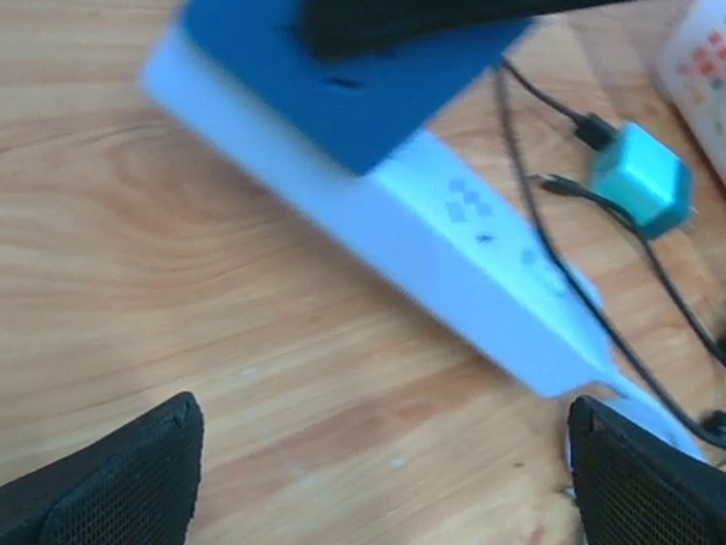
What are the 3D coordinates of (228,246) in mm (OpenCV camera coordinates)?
(-43, -8, 240)

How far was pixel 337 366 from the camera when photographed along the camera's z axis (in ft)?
0.790

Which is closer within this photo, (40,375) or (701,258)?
(40,375)

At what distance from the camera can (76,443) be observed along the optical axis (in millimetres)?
189

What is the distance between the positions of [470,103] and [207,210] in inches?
6.07

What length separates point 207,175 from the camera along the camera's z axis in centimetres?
25.0

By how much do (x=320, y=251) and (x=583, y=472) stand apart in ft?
0.473

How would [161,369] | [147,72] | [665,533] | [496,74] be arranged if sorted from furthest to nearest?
[496,74] → [161,369] → [147,72] → [665,533]

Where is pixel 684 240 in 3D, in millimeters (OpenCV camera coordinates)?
(173, -17, 392)

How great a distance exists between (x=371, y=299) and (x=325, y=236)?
0.091 feet

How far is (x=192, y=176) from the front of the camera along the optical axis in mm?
246

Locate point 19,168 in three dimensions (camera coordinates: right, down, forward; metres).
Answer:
(-0.099, -0.030, 0.216)

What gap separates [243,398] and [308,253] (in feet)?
0.198

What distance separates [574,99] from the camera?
39.8 centimetres

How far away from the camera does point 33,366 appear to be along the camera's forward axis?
0.193 meters

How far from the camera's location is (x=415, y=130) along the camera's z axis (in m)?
0.181

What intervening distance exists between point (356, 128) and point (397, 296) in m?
0.098

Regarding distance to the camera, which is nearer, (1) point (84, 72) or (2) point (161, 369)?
(2) point (161, 369)

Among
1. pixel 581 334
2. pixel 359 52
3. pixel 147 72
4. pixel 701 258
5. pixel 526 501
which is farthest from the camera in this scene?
pixel 701 258

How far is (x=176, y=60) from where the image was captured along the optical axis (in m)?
0.185

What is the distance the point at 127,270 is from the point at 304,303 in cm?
5.8

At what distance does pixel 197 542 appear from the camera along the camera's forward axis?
19.3cm

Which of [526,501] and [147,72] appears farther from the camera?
[526,501]
